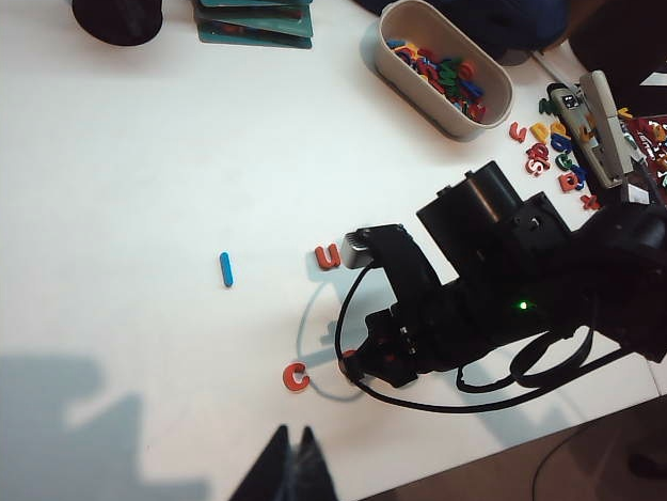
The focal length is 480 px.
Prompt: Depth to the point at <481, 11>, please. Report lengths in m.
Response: I'd estimate 0.603 metres.

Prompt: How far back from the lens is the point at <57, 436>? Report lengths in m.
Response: Close to 0.361 metres.

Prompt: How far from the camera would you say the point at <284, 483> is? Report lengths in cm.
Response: Depth: 8.7 centimetres.

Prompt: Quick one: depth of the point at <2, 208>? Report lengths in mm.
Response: Close to 401 millimetres.

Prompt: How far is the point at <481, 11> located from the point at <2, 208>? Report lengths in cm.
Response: 56.3 centimetres or so.

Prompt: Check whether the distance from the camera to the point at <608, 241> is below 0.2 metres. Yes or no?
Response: No

